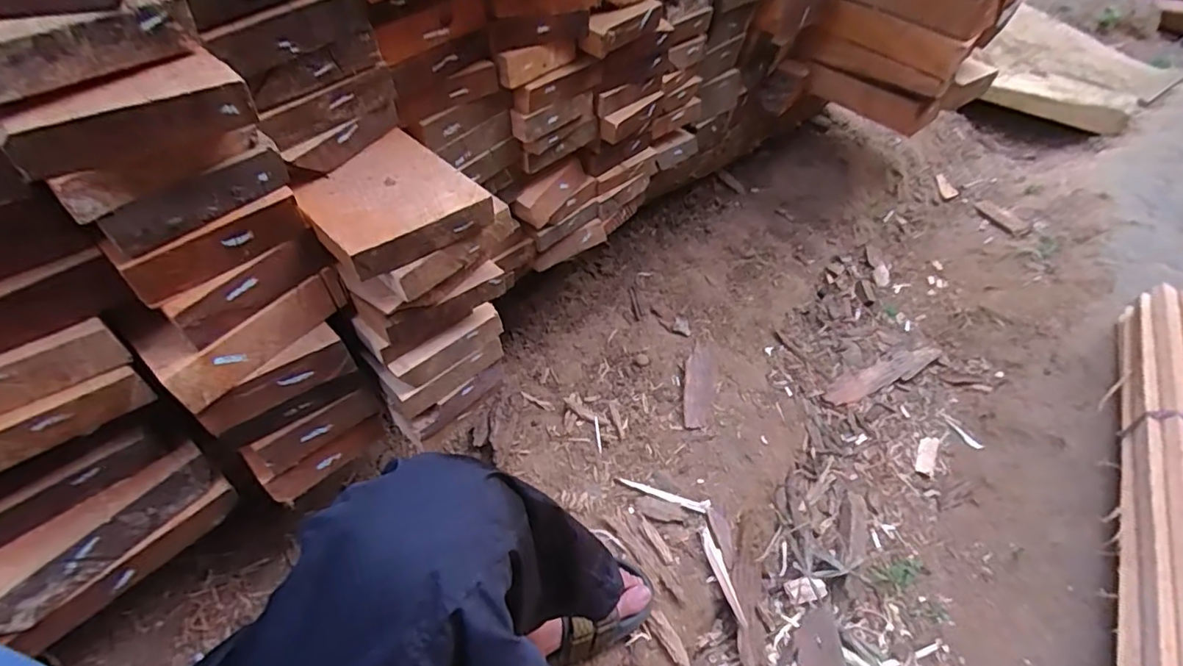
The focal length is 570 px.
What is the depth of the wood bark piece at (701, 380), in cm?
96.6
